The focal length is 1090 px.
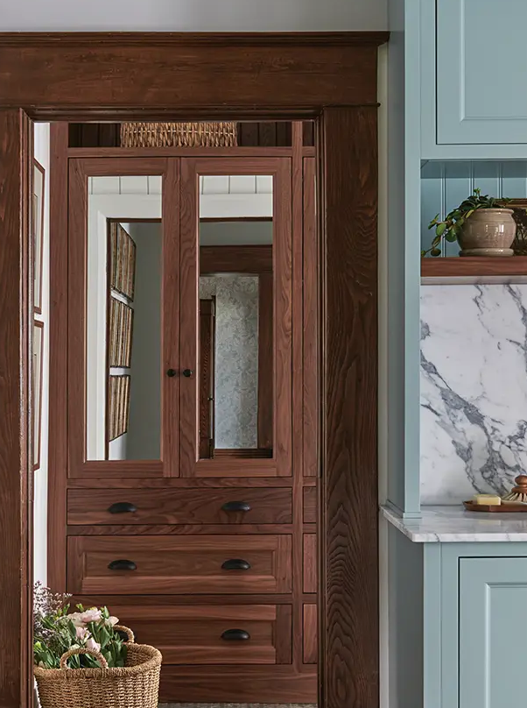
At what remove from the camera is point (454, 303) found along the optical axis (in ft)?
10.6

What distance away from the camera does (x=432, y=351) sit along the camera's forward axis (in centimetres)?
321

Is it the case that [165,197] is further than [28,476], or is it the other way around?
[165,197]

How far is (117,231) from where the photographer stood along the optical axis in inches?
170

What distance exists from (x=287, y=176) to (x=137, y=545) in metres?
1.56

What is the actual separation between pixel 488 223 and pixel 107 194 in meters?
1.86

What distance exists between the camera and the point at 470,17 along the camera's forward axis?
2783 mm

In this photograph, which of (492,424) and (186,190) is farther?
(186,190)

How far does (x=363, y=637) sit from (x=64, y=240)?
6.69 ft

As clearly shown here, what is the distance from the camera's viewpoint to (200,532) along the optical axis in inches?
167

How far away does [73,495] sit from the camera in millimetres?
4232

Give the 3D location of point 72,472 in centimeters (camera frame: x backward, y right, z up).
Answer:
(-423, -75, -46)

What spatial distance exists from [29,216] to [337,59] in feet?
3.25

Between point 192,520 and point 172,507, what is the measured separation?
0.09m

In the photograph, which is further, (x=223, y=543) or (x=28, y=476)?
(x=223, y=543)

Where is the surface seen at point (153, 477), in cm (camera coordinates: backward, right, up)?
(-425, -43, -49)

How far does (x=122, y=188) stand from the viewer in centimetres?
430

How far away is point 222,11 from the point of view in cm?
314

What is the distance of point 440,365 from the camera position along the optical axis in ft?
10.5

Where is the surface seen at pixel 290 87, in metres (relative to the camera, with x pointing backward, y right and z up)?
(-3.11, 0.07, 0.75)

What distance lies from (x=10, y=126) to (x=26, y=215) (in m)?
0.25
